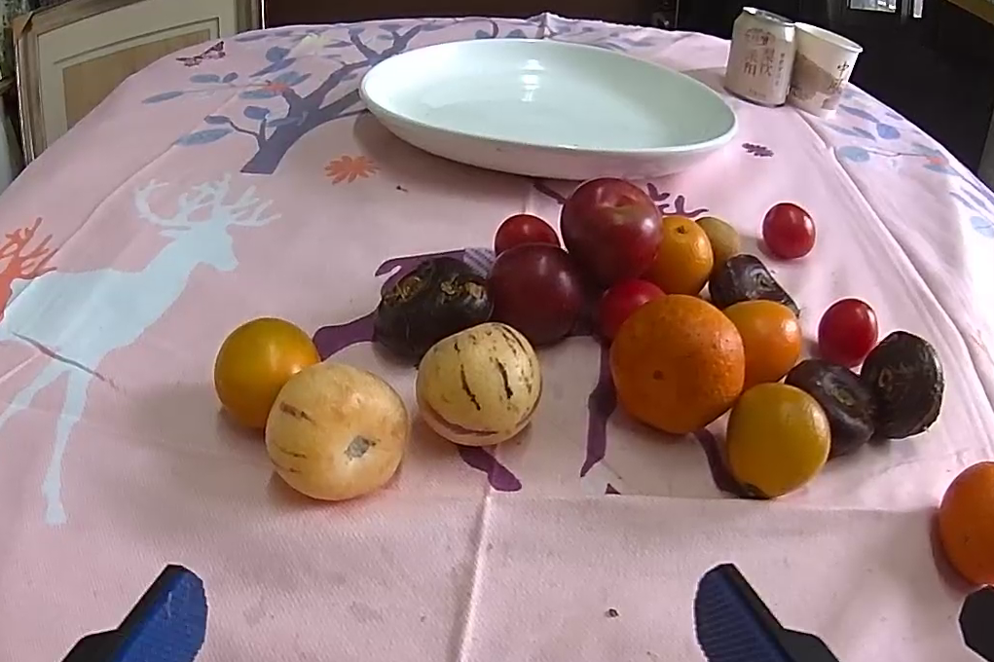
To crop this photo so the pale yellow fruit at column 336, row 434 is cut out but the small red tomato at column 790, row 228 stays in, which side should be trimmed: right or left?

left

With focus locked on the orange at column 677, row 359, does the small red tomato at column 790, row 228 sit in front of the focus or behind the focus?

behind the focus

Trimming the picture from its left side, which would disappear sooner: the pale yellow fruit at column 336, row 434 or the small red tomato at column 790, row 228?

the pale yellow fruit

